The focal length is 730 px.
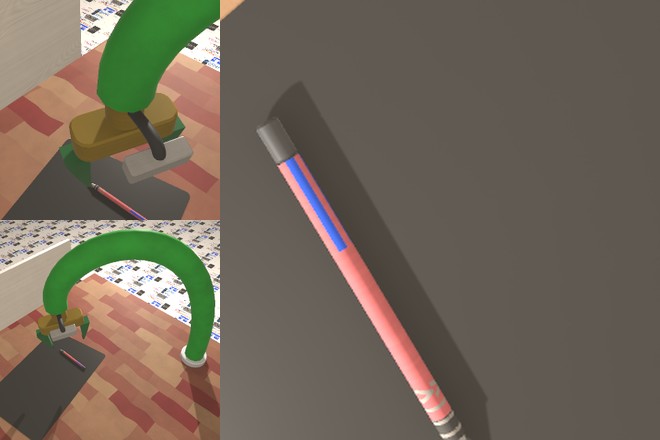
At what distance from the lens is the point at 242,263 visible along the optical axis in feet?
0.770

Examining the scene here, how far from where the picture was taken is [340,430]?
250 mm

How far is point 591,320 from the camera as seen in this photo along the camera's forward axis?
0.244 meters

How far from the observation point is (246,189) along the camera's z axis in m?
0.229

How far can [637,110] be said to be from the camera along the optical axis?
229mm
